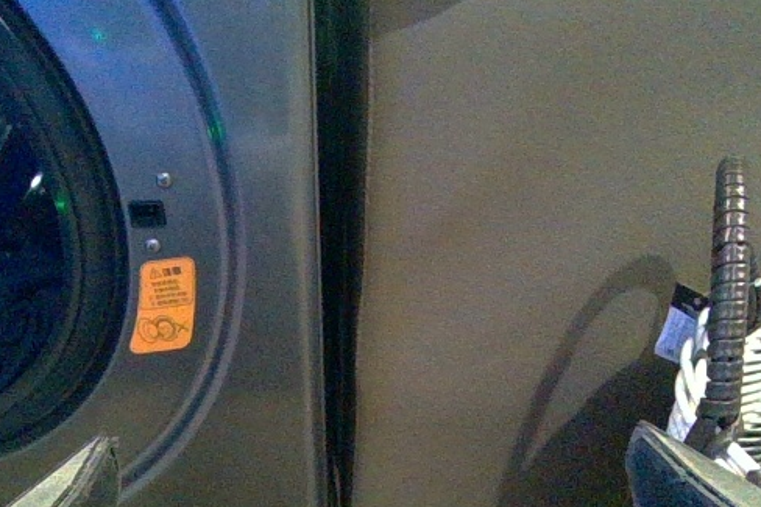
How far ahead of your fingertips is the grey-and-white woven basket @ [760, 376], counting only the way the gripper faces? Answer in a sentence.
That'd be 21.0 cm.
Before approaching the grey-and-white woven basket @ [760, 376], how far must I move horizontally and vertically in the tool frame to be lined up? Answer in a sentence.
Shift 25.0 cm right and 14.2 cm down.
